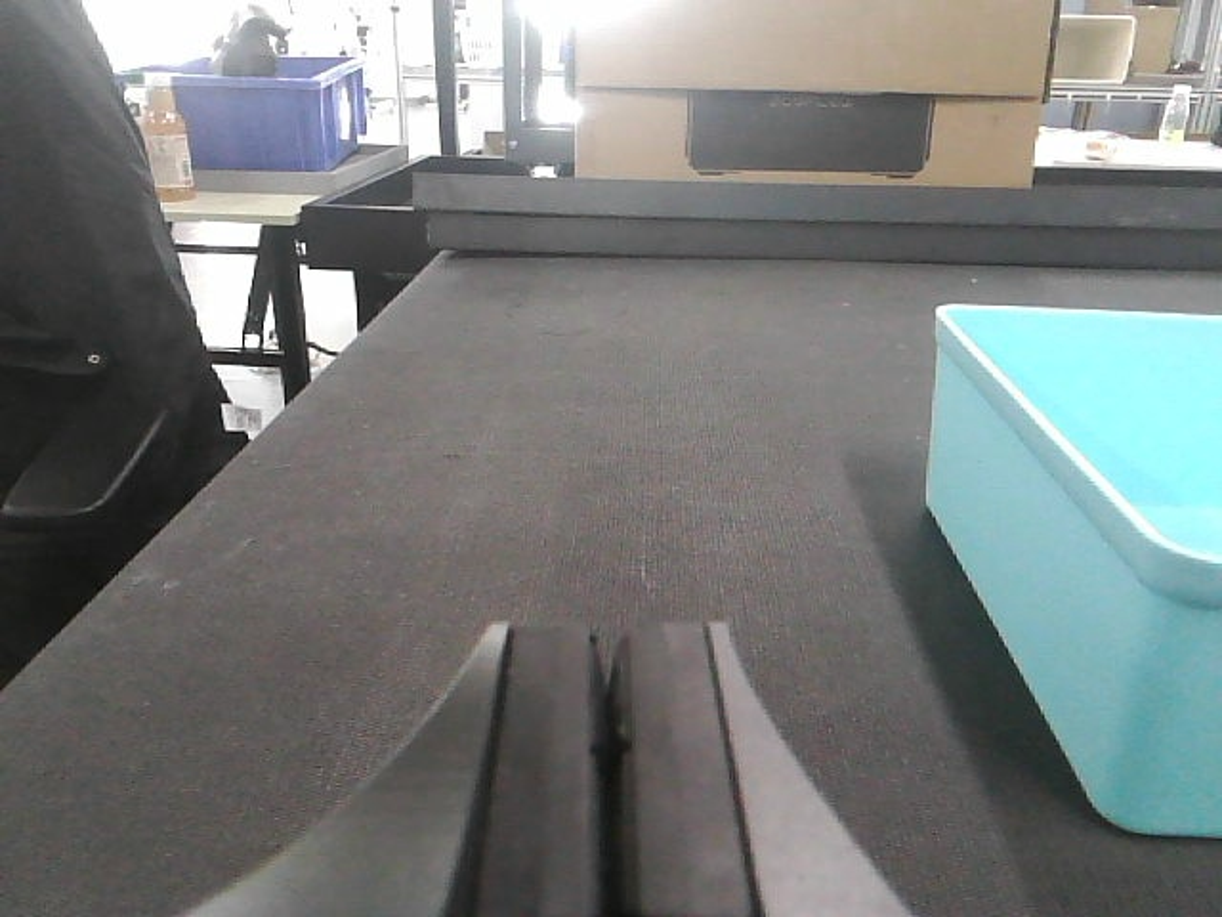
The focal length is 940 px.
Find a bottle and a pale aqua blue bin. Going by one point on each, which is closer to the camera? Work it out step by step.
Bottle: pixel (163, 128), depth ≈ 140.7 cm
Pale aqua blue bin: pixel (1075, 482), depth ≈ 28.7 cm
Compare the depths: 28.7 < 140.7
Closer: pale aqua blue bin
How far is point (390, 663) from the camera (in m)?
0.357
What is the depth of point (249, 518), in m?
0.471
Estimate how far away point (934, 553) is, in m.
0.432
